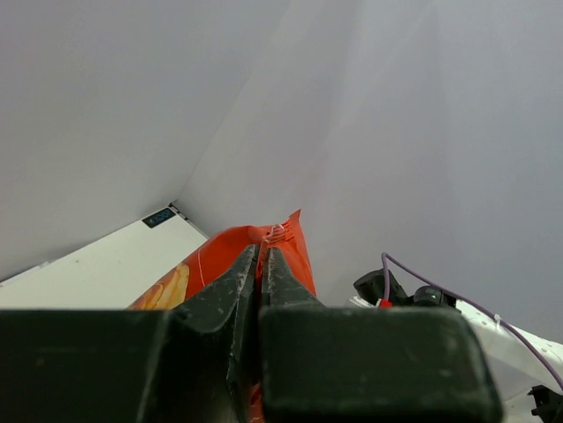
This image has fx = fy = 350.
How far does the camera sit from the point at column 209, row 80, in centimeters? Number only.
70
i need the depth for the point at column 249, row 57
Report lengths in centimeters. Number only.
78
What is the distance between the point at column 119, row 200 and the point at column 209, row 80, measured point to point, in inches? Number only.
12
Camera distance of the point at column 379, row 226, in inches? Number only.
33
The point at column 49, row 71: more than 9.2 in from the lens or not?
Yes.
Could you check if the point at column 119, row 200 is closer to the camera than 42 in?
Yes.
